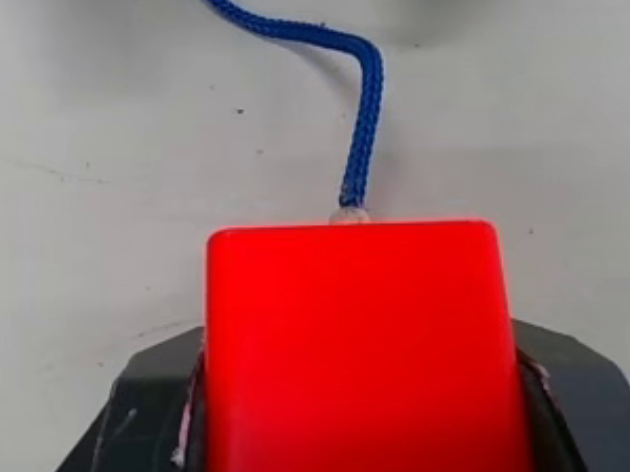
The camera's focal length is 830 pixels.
Q1. Tell me the distance between the camera and the red cube at (365, 371).
1: 0.053 m 2: 0.075 m
A1. 2: 0.075 m

Q2. How much distance separates the camera from the spot at (361, 397)?
1: 0.074 m 2: 0.156 m
A2. 1: 0.074 m

Q3. Check whether the distance from the camera to the spot at (609, 327) is below 0.2 m.
1: No 2: Yes
A3. 2: Yes

Q4. Need depth of the spot at (550, 384) from the camera.
1: 0.076 m 2: 0.047 m
A4. 1: 0.076 m

Q5. How far from the camera would you say the spot at (529, 416) is?
1: 0.037 m 2: 0.075 m
A5. 2: 0.075 m

Q6. What is the distance between the camera and the spot at (89, 251)?
1: 0.114 m 2: 0.181 m 3: 0.289 m
A6. 1: 0.114 m

Q7. Is distance camera to the spot at (213, 462) smaller than 0.034 m?
1: No 2: Yes
A7. 1: No

